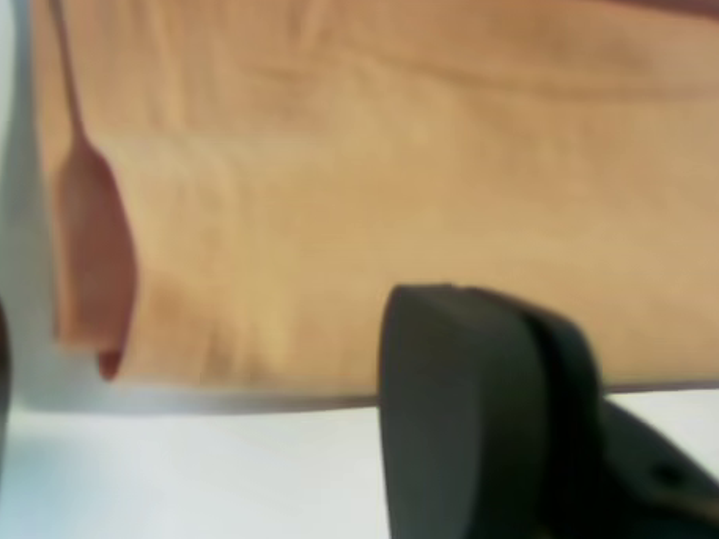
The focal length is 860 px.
(1) Is it the case that the spot at (463, 307) lies farther from the camera than the spot at (16, 80)?
Solution: No.
(2) Next, the distance between the spot at (463, 307) and the spot at (107, 492). Tell me briefly.
Solution: 76 millimetres or so.
(3) Could you estimate how far the spot at (309, 453) is from the camera? Tell me briefly.
Solution: 155 millimetres or so.
(4) Quick one: depth of the spot at (362, 388)? Tell me briefly.
Solution: Depth: 162 millimetres.
(5) How far into the scene is the spot at (30, 49), counting from the camera? Tell me briefly.
Solution: It's 161 millimetres away.
(6) Can you estimate how far the spot at (30, 49) is from the spot at (16, 80)? Tell me briefly.
Solution: Around 7 millimetres.
(7) What depth does the camera see the spot at (112, 492) at? Tell me briefly.
Solution: Approximately 138 millimetres.
(8) Tell me how far into the scene the spot at (107, 492) sits, measured from the camera. Tell me briefly.
Solution: I'd say 138 millimetres.
